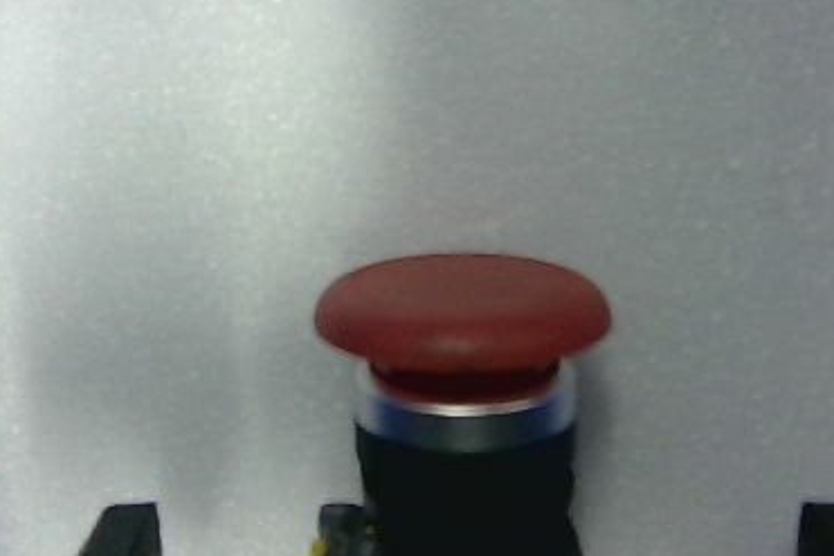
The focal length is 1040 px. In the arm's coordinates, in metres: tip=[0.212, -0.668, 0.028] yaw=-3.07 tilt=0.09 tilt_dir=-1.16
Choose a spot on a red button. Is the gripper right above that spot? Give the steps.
Red button: pixel (430, 316)
Where the gripper would land: (489, 524)
Gap right in the image ~ -0.007 m
Gap up in the image ~ 0.038 m
Image right, in the arm's axes = (cos(yaw), sin(yaw)) = (cos(-3.07), sin(-3.07)) = (-0.997, -0.072)
Image up, in the arm's axes = (-sin(yaw), cos(yaw)) = (0.072, -0.997)
Move = gap right * image right + gap up * image up = -0.007 * (-0.997, -0.072) + 0.038 * (0.072, -0.997) = (0.010, -0.037) m
Target = tip + move = (0.212, -0.668) + (0.010, -0.037) = (0.222, -0.705) m
Distance to move = sqrt(0.010**2 + (-0.037)**2) = 0.038 m
Lined up (within 0.02 m)? 0.038 >= 0.02, so no
